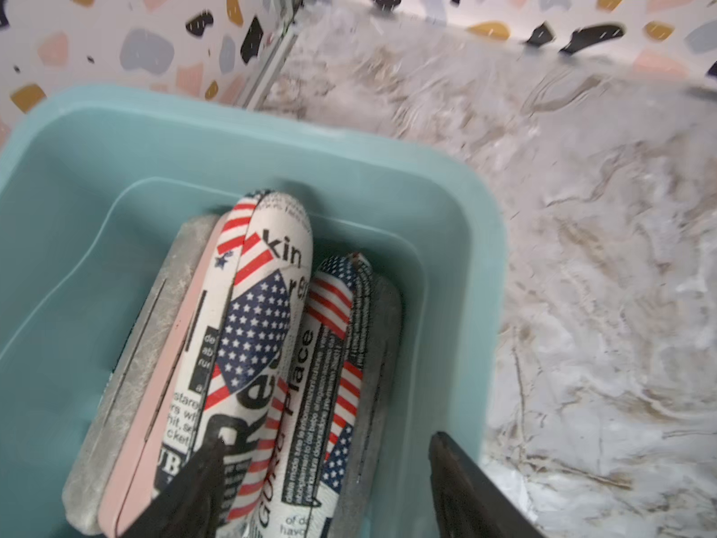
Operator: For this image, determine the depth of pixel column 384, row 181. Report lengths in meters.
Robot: ~0.139 m
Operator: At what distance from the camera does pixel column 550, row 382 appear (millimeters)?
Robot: ~274 mm
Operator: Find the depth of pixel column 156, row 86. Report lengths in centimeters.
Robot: ~29.1 cm
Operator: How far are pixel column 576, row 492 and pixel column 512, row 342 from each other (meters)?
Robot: ~0.113 m
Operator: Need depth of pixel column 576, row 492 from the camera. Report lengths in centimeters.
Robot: ~25.2 cm
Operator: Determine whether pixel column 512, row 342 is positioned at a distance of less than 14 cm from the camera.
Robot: No
